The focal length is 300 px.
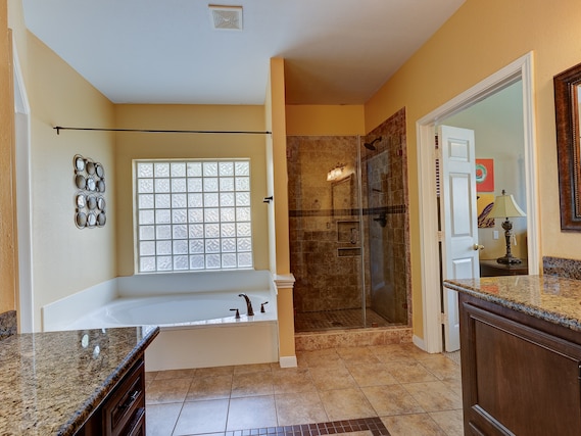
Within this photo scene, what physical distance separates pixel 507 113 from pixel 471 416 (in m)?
3.40

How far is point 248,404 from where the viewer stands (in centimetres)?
201

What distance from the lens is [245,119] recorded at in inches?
150

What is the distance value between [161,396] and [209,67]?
2.81 meters

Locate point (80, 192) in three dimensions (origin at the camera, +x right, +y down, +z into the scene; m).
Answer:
(-2.05, -0.25, 2.85)

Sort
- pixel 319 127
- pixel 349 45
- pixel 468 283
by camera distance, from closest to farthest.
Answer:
pixel 468 283 → pixel 349 45 → pixel 319 127

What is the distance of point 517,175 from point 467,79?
6.77 feet

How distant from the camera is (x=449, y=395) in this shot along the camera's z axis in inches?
82.7

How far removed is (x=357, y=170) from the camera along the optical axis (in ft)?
12.2

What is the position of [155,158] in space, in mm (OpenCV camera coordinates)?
(-1668, -731, 3649)

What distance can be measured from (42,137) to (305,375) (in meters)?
2.81

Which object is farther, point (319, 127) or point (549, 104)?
point (319, 127)

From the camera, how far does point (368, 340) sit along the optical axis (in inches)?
116

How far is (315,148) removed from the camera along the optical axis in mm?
3748

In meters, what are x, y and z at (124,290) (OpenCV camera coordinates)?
(-1.98, 0.86, 3.50)

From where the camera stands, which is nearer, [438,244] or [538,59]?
[538,59]

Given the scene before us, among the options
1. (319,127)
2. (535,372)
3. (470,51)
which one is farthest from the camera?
(319,127)

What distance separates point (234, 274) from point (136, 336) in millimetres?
2668

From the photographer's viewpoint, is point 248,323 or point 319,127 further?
point 319,127

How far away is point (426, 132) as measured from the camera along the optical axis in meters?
2.69

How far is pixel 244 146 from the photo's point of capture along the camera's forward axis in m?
3.79

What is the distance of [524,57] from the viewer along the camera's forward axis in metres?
1.66

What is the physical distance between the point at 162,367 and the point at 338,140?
311cm
